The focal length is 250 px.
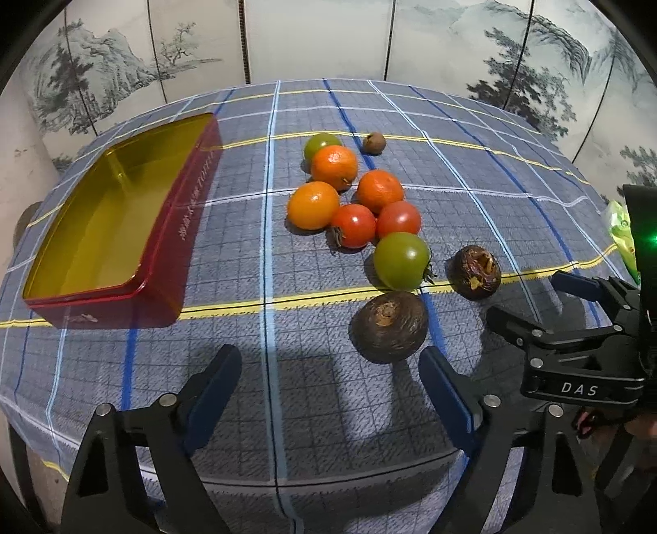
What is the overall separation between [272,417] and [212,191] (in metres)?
0.202

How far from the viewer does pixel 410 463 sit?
0.100 metres

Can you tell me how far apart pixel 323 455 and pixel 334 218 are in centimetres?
14.4

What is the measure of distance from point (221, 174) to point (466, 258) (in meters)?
0.237

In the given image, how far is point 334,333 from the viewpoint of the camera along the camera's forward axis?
5.78 inches

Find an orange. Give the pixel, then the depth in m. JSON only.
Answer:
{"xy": [334, 167], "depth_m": 0.186}

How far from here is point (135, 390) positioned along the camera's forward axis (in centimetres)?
11.7

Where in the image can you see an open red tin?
[95,229]

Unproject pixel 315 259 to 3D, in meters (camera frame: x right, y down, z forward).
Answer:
(-0.009, -0.012, 0.175)

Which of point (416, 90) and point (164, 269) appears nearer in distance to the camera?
point (164, 269)

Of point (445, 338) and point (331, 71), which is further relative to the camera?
point (331, 71)

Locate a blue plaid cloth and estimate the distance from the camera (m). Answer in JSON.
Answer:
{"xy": [246, 246], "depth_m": 0.180}

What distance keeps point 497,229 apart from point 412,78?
0.850 m

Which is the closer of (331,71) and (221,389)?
(221,389)

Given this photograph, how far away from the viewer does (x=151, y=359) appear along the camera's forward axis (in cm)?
13.0

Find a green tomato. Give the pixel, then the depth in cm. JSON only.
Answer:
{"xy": [321, 143], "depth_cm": 20.5}

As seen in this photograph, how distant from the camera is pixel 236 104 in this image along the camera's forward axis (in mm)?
357

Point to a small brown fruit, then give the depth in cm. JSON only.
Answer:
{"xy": [373, 143], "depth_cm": 23.7}

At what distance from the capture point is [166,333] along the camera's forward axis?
141mm

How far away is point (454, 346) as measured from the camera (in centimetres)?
14.2

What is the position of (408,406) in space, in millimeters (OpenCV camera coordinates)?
(44, 71, 120)

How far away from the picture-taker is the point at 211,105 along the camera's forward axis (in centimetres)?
36.9
